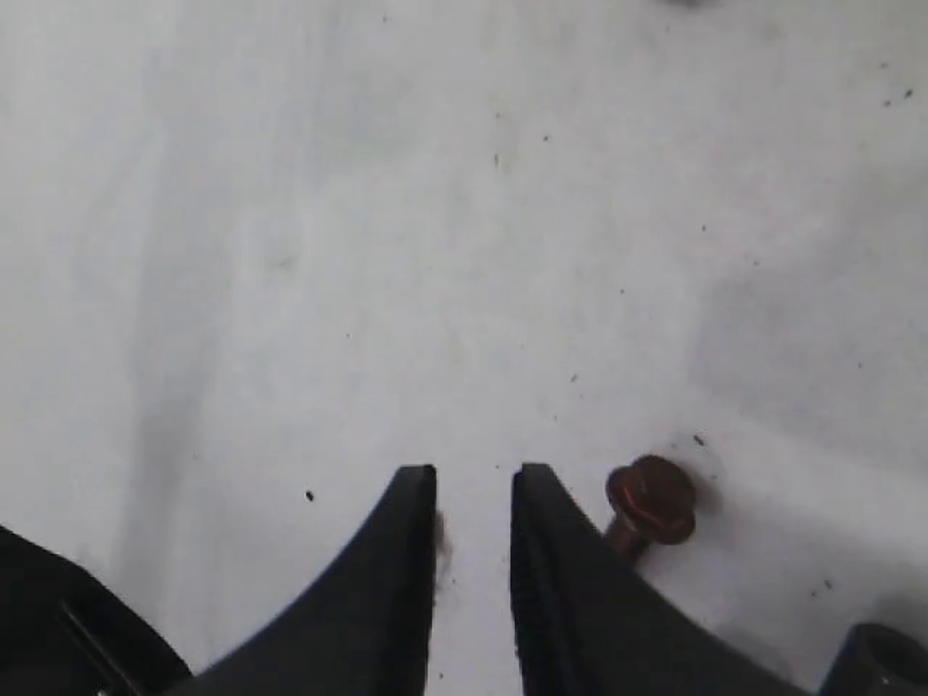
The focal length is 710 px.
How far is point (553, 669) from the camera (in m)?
0.074
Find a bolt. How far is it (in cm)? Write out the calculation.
Location: (653, 493)
Edge pixels: (649, 544), (652, 456)
Apparent span = √((652 - 649)² + (544 - 456)²) = 88 px
Physical span ≈ 1.8 cm
Distance from the camera = focal length · physical span / apparent span = 710 · 1.8 / 88 = 14.5 cm
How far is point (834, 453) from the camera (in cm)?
13.9
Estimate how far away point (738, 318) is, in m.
0.150
